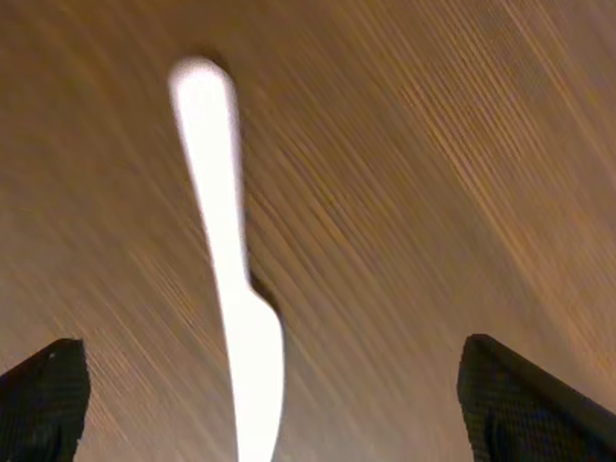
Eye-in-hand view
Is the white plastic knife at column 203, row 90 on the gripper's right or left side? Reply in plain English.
With the gripper as reference, the white plastic knife at column 203, row 90 sits to the left.
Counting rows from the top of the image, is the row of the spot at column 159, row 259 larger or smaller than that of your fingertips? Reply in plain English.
The row number is smaller for the spot at column 159, row 259.
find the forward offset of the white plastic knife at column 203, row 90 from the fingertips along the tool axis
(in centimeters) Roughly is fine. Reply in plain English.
The white plastic knife at column 203, row 90 lies ahead of the gripper tips, along the gripper axis, by 14 cm.
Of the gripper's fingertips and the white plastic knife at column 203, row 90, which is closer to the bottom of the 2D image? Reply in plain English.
The gripper's fingertips are closer to the bottom edge than the white plastic knife at column 203, row 90.
